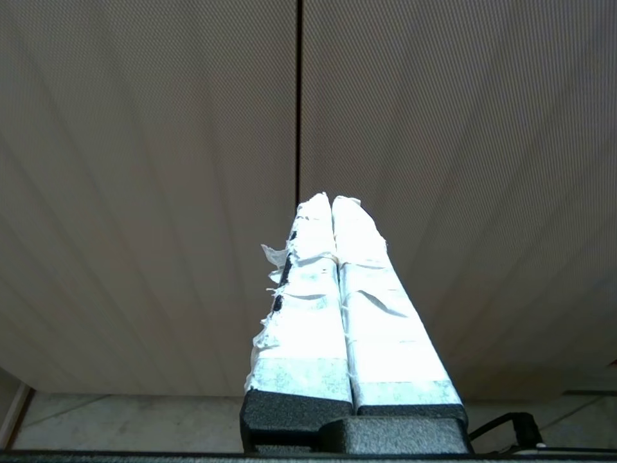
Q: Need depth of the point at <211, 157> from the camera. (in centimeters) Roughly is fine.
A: 27 cm
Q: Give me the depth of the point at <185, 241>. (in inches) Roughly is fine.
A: 14 in
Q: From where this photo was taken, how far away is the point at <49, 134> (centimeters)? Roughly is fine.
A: 26 cm
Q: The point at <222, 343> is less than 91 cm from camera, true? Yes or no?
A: yes
